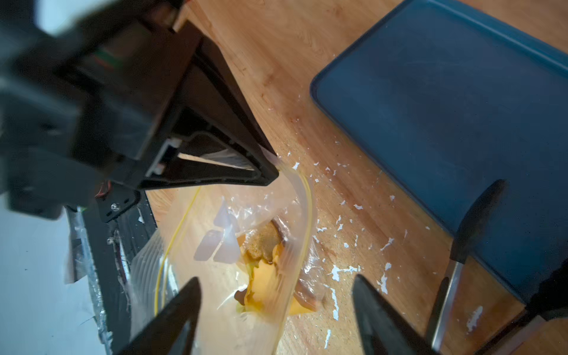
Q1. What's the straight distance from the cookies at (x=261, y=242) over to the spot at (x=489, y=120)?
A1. 33.8 cm

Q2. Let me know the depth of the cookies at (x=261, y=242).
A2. 27.1 cm

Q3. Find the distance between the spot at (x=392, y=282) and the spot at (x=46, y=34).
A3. 31.6 cm

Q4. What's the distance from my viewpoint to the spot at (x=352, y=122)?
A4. 30.1 cm

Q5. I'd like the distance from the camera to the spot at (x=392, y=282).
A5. 23.7 cm

